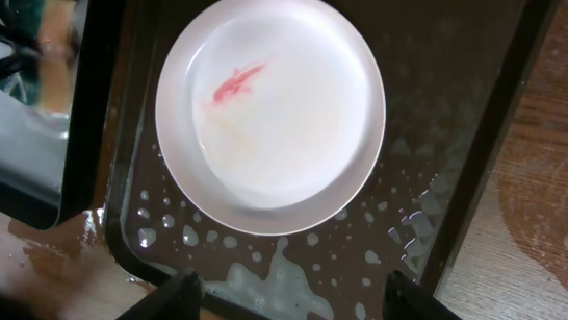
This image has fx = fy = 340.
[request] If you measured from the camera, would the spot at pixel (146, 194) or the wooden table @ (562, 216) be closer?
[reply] The wooden table @ (562, 216)
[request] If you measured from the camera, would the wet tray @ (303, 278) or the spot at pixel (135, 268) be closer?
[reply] The wet tray @ (303, 278)
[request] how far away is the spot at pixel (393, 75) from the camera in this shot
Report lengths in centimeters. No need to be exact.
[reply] 25 cm
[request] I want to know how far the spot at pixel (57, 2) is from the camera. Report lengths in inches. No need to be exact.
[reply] 12 in
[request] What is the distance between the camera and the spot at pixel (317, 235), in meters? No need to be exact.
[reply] 0.28 m
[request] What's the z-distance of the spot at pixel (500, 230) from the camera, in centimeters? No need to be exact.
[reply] 24 cm
